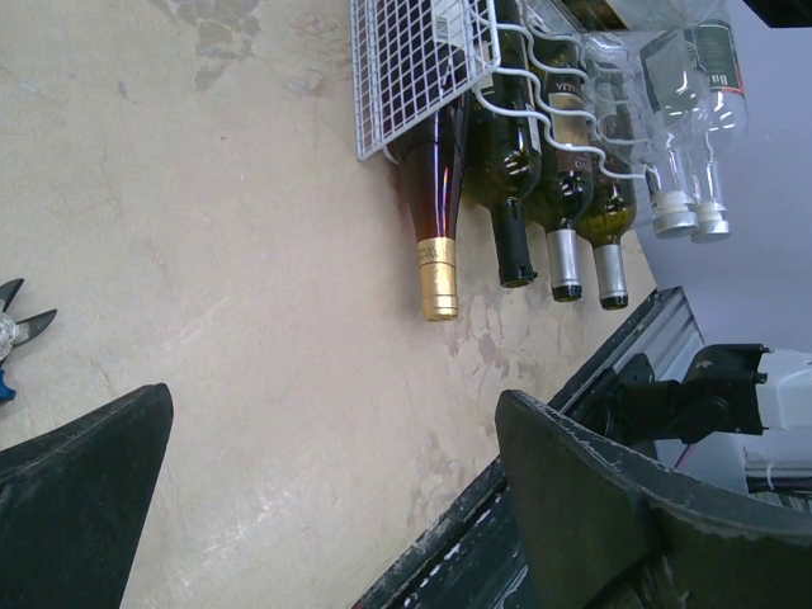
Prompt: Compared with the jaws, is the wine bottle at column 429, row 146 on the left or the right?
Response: Right.

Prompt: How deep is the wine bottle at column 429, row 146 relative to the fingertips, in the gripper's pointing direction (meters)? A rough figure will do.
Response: 0.31 m.

